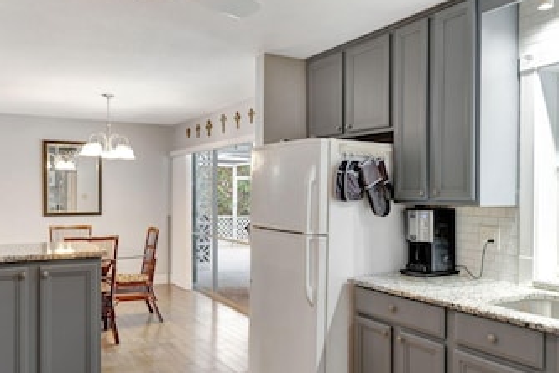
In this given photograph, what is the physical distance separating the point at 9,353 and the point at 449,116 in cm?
270

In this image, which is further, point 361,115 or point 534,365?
point 361,115

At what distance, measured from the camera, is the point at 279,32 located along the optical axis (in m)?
3.29

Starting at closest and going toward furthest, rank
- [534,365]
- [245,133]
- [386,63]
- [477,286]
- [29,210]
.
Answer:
[534,365]
[477,286]
[386,63]
[245,133]
[29,210]

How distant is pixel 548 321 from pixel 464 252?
1095 mm

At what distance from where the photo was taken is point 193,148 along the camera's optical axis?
6.66 metres

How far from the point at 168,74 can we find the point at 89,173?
323 cm

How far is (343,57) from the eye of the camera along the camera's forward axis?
140 inches

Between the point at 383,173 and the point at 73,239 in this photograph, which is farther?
the point at 73,239

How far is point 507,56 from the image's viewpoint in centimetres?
278

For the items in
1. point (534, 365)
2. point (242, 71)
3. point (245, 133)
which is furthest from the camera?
point (245, 133)

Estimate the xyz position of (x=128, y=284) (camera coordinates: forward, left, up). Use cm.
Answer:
(517, 158, -103)

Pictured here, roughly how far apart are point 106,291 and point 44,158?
2724 millimetres

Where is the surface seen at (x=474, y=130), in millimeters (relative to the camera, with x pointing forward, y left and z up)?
(2664, -1016, 291)

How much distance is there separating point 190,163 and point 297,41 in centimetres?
384

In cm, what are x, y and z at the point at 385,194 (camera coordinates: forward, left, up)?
(304, -63, -5)

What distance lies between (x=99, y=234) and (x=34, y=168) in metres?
1.24

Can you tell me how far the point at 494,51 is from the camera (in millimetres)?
2719

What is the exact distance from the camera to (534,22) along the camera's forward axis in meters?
2.77

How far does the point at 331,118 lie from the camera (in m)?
3.66

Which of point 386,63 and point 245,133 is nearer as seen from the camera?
point 386,63

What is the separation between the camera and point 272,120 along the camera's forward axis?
3748 millimetres

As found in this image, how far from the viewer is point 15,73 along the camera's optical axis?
4.31 metres
